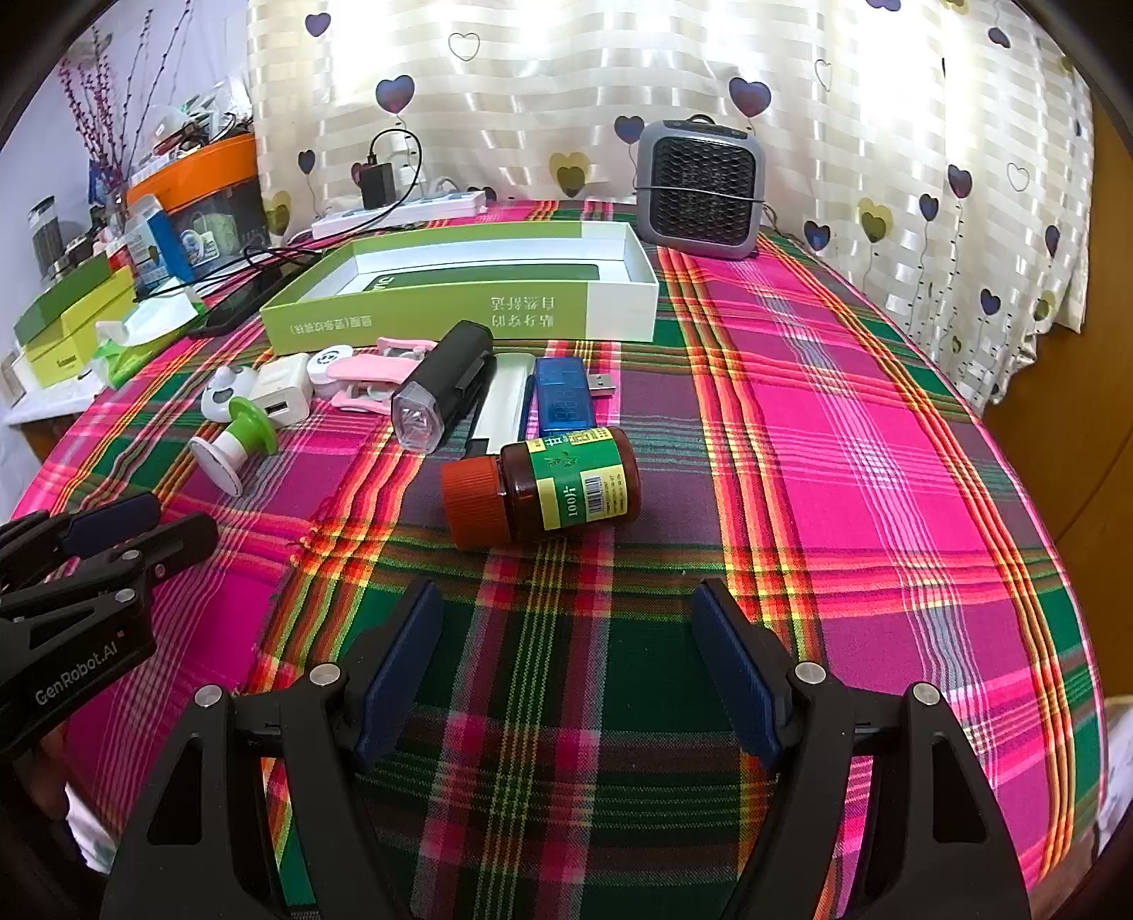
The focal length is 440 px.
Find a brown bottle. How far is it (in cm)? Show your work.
Position in the image: (556, 483)
Opposite edges: (445, 508), (637, 468)
Span in the image = √((637 - 445)² + (508 - 468)²) = 196 px
True span ≈ 5.5 cm
Distance from the camera = focal length × true span / span in the image = 440 × 5.5 / 196 = 12.3 cm
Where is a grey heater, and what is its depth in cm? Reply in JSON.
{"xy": [698, 170], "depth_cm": 30.0}
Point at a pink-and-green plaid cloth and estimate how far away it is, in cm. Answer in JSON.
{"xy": [564, 771], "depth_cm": 8.8}
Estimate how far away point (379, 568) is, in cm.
12.9
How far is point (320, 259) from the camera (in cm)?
37.4
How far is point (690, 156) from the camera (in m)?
0.29
